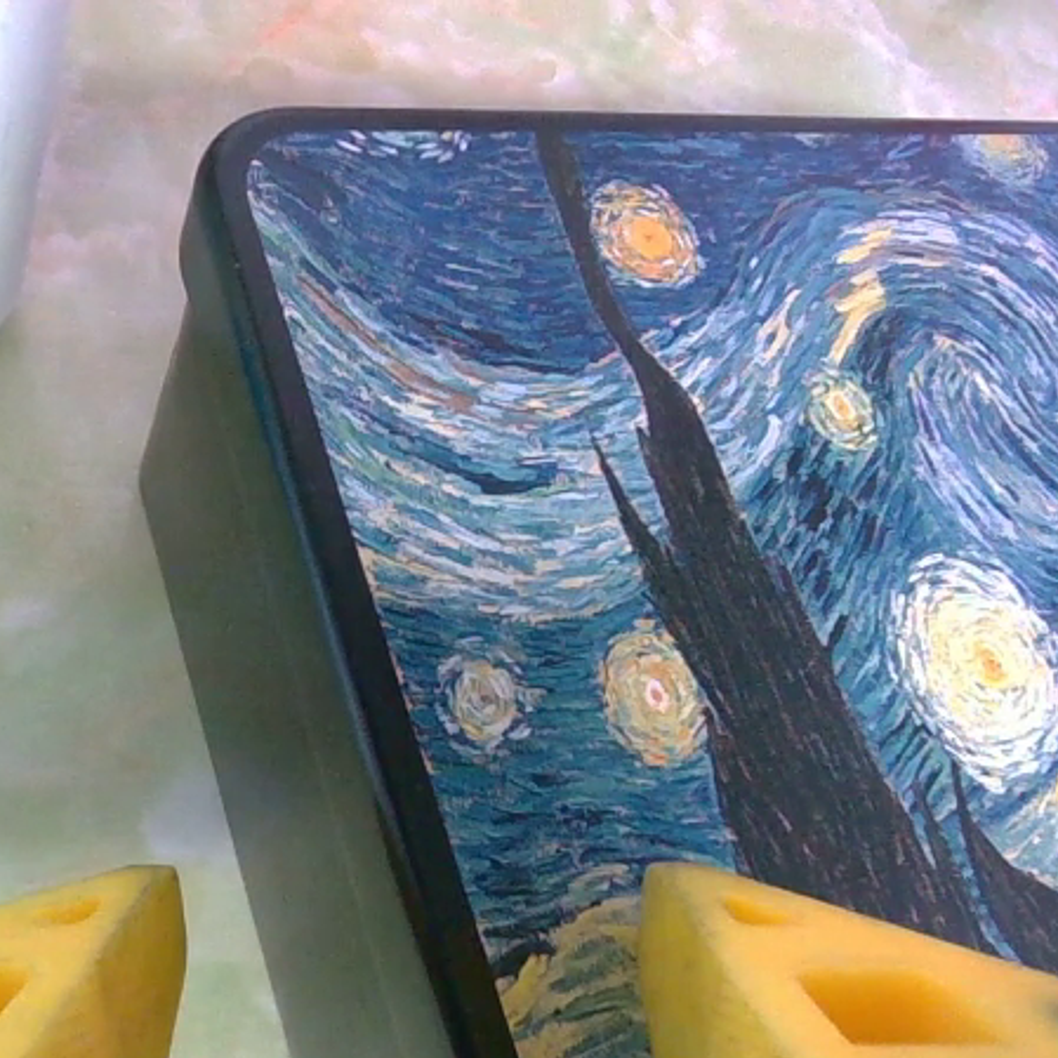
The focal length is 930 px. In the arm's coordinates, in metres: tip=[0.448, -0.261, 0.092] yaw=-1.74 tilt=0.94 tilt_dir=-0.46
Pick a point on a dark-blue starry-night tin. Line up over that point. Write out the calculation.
Dark-blue starry-night tin: pixel (703, 472)
Where the gripper would land: (406, 854)
Offset right in the image ≈ 0.037 m
Offset up in the image ≈ 0.048 m
Image right, in the arm's axes = (cos(yaw), sin(yaw)) = (cos(-1.74), sin(-1.74)) = (-0.168, -0.986)
Image up, in the arm's axes = (-sin(yaw), cos(yaw)) = (0.986, -0.168)
Move = offset right × image right + offset up × image up = 0.037 × (-0.168, -0.986) + 0.048 × (0.986, -0.168) = (0.041, -0.045) m
Target = tip + move = (0.448, -0.261) + (0.041, -0.045) = (0.489, -0.306) m
Length of the move = √(0.041² + (-0.045)²) = 0.061 m
Lined up to begin with (within 0.02 m)? 0.061 ≥ 0.02, so no
